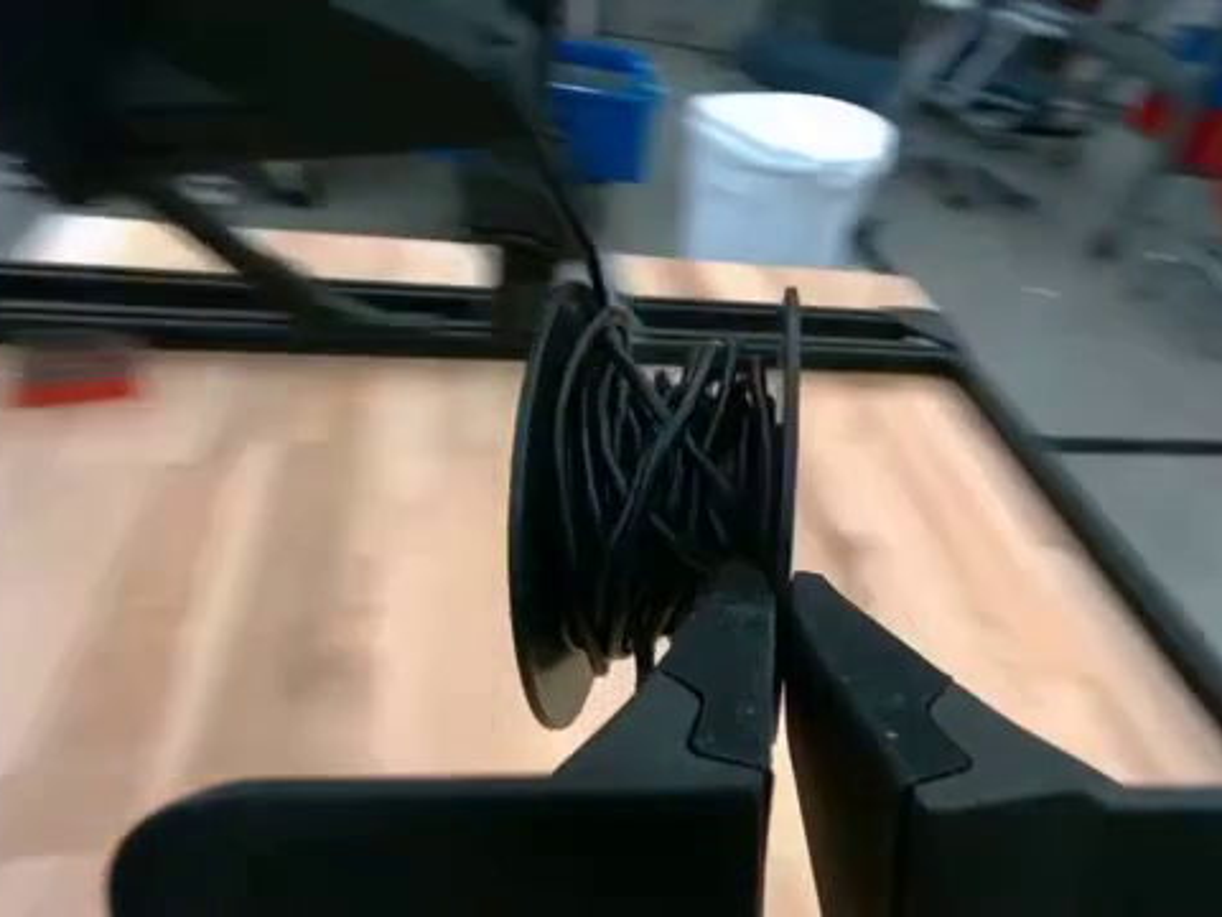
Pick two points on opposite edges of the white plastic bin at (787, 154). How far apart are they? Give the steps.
Physical size ≈ 41.9 cm
Edges: (684, 172), (877, 185)
Size in pixels = sqrt((877 - 684)^2 + (185 - 172)^2) = 193 px
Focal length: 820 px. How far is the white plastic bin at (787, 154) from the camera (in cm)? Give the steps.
Depth = focal length * physical size / size in pixels = 820 * 41.9 / 193 = 178.0 cm
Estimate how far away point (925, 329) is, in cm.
72.9
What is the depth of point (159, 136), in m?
0.108
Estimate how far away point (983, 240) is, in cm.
314.1
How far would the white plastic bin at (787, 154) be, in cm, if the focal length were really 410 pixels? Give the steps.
Depth = focal length * physical size / size in pixels = 410 * 41.9 / 193 = 89.0 cm
